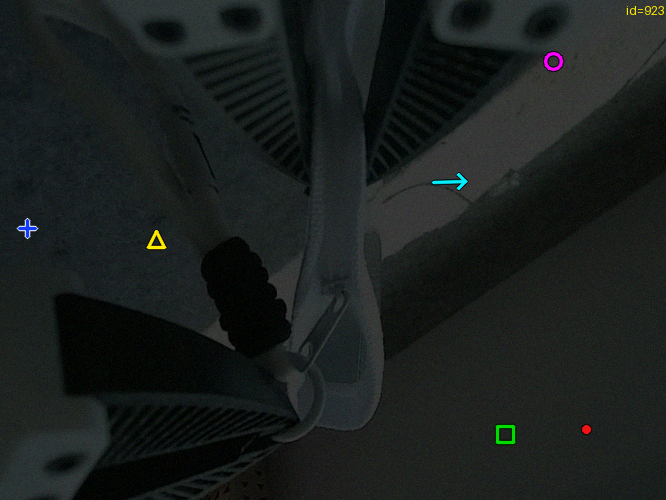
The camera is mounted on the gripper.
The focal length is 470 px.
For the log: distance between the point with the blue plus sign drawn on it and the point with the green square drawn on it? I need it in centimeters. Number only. 42.8
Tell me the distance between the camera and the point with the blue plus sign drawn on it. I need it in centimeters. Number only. 31.5
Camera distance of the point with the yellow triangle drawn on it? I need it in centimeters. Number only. 35.0
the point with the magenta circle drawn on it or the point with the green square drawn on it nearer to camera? point with the magenta circle drawn on it
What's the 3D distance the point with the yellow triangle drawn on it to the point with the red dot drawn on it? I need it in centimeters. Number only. 38.2
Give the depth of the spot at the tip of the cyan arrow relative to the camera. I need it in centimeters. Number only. 38.9
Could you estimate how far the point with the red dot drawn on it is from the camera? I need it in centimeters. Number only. 39.7
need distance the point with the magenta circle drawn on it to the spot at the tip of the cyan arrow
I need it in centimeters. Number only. 10.5
